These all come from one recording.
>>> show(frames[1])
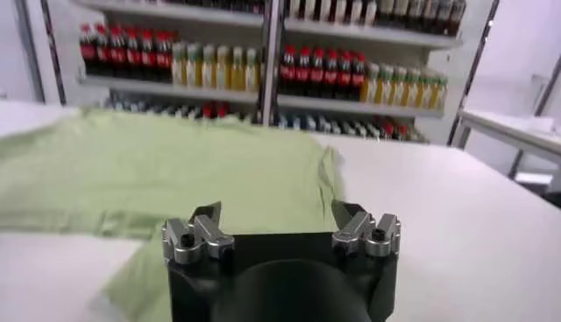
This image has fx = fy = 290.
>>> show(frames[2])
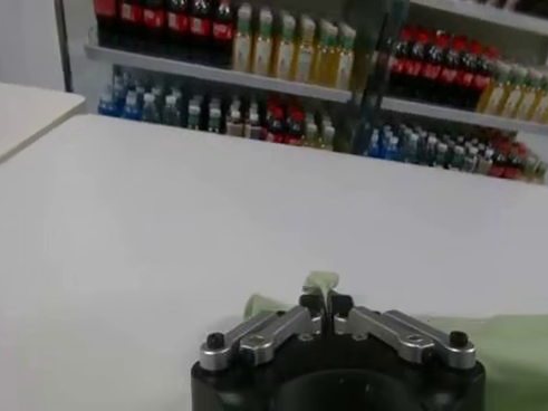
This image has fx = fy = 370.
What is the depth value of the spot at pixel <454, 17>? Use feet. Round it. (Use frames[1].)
4 feet.
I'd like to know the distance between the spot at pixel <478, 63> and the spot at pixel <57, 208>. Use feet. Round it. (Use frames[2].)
4 feet.
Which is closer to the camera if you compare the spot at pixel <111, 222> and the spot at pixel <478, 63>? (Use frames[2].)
The spot at pixel <111, 222>.
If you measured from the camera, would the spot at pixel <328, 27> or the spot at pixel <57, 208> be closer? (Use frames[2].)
The spot at pixel <57, 208>.
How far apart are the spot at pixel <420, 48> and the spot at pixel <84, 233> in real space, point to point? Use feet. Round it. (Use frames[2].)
4 feet.
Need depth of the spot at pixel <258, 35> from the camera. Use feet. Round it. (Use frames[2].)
4 feet.
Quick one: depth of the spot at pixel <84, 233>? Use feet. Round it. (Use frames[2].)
1 foot.
